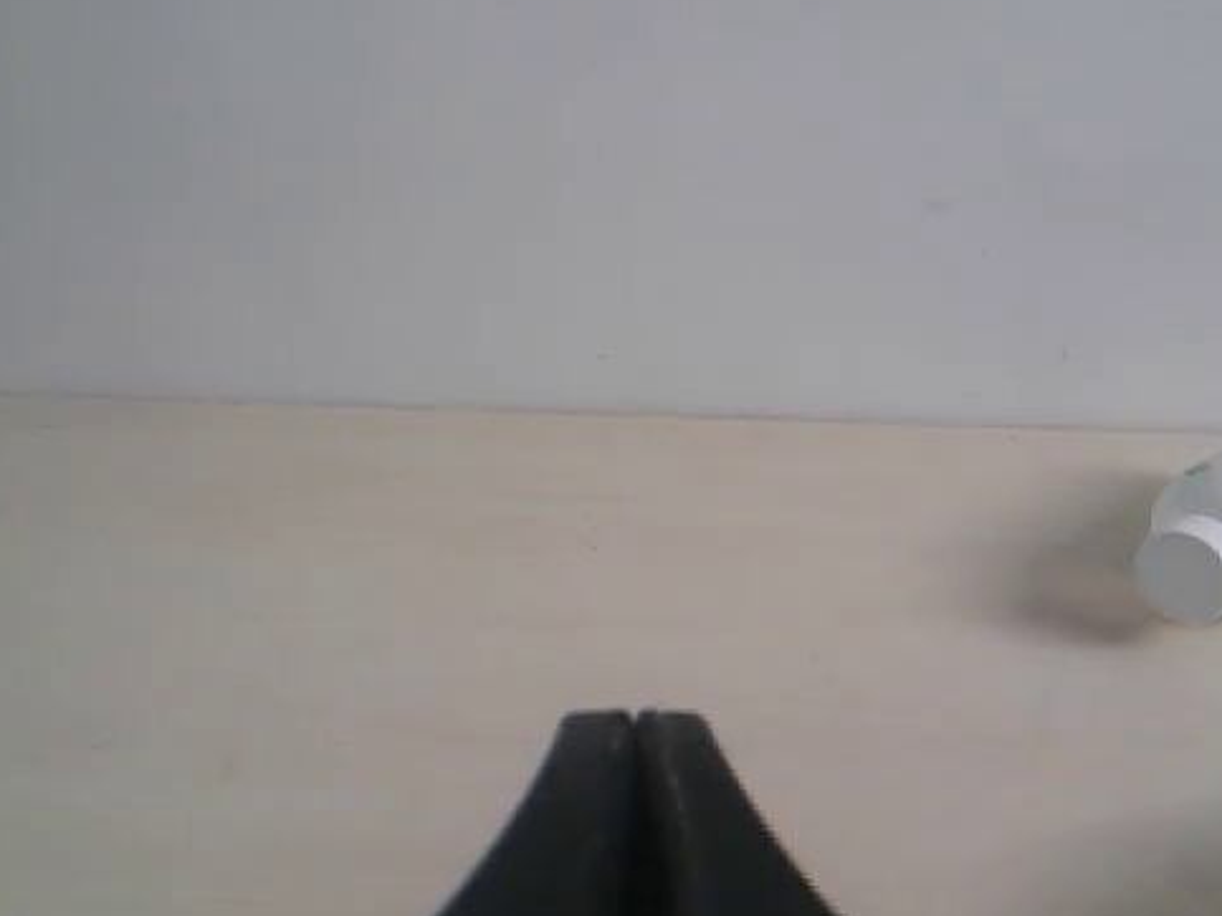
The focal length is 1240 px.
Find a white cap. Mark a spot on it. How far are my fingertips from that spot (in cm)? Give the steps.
Where the fingertips would meet: at (650, 801), depth ≈ 12.0 cm
White cap: at (1197, 570), depth ≈ 49.0 cm
Forward = object depth - fingertip depth = 49.0 - 12.0 = 37.0 cm
Right of the fingertips ≈ 21.9 cm
Down from the fingertips ≈ 0.7 cm
Straight-line distance = √(forward² + right² + down²) = √(37.0² + 21.9² + 0.7²) = 43.0 cm
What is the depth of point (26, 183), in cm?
65.2
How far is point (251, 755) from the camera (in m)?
0.44
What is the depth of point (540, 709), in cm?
46.6
